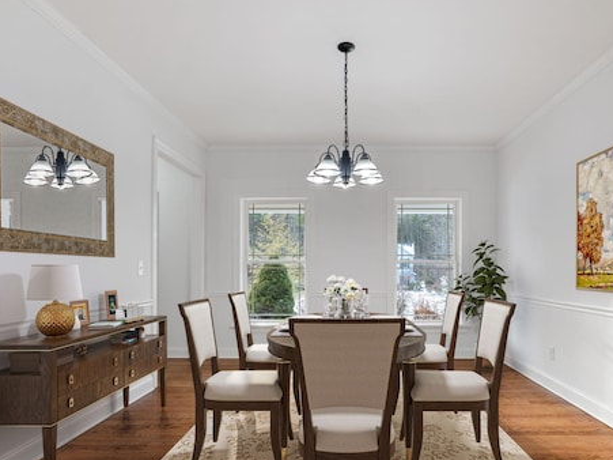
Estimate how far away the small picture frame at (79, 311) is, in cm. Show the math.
Edges: (78, 300), (83, 326)
True span ≈ 18.9 cm
Span in pixels = sqrt((83 - 78)^2 + (326 - 300)^2) = 26 px
Focal length ≈ 440 px
Distance = focal length * true span / span in pixels = 440 * 18.9 / 26 = 319.8 cm
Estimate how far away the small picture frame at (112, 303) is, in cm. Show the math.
Edges: (110, 289), (112, 320)
True span ≈ 23.8 cm
Span in pixels = sqrt((112 - 110)^2 + (320 - 289)^2) = 31 px
Distance = focal length * true span / span in pixels = 440 * 23.8 / 31 = 337.8 cm
